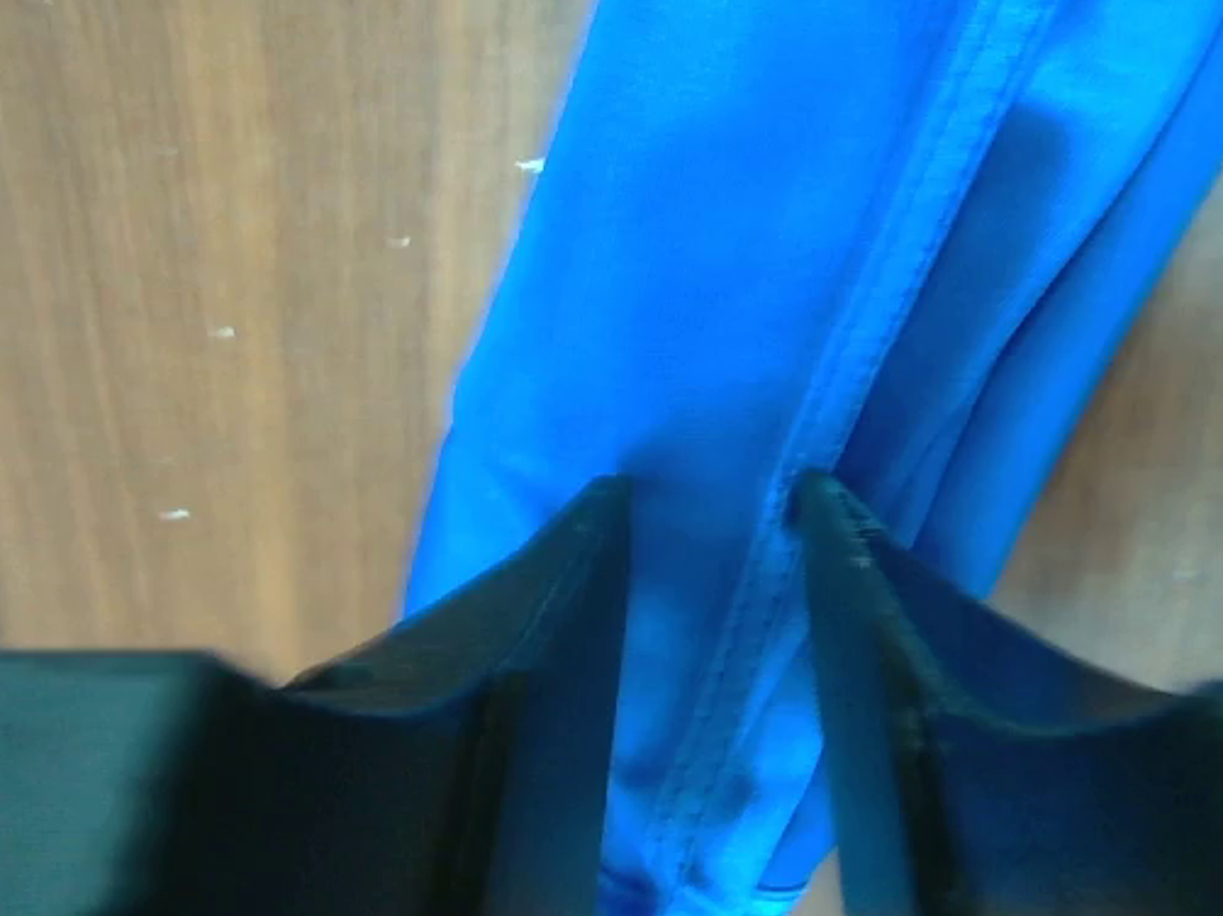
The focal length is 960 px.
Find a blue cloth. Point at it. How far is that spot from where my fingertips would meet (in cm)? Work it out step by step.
Where the fingertips would meet: at (714, 496), depth ≈ 14.9 cm
Blue cloth: at (939, 42), depth ≈ 11.5 cm
Ahead = object depth − fingertip depth = 11.5 − 14.9 = -3.4 cm
Right of the fingertips ≈ 2.7 cm
Down from the fingertips ≈ -5.9 cm
Straight-line distance = √(ahead² + right² + down²) = √((-3.4)² + 2.7² + (-5.9)²) = 7.3 cm
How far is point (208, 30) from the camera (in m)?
0.165
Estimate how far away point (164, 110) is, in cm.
17.4
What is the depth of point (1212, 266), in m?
0.127
